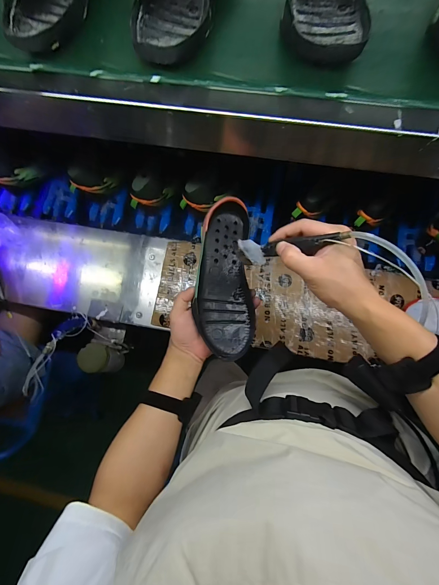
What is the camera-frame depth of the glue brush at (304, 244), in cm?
34.3
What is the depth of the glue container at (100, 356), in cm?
73.3
